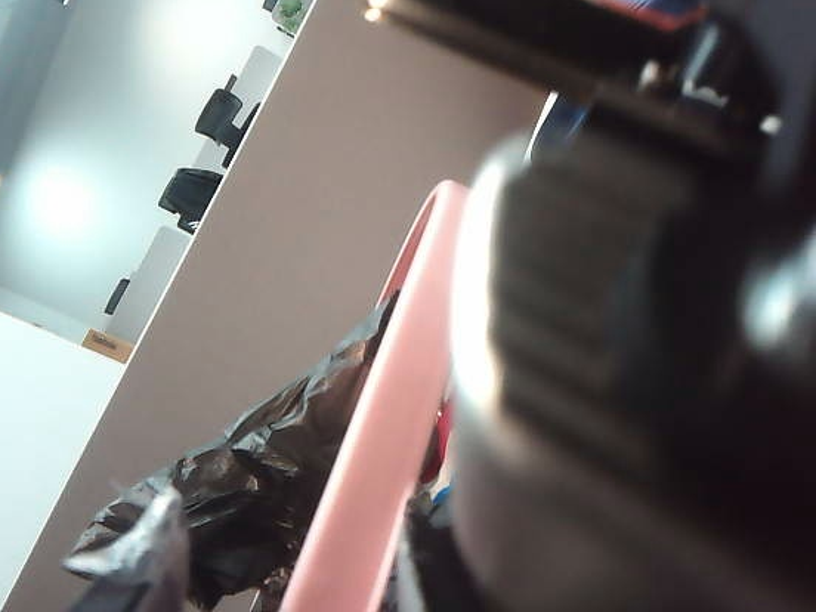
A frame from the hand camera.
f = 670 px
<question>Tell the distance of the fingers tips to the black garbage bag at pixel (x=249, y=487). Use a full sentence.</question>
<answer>From the end effector fingertips to the black garbage bag at pixel (x=249, y=487) it is 0.145 meters.</answer>
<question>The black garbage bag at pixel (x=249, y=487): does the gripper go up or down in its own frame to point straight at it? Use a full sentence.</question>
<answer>To aim directly at the black garbage bag at pixel (x=249, y=487), the end effector must shift, in its own frame, down.</answer>
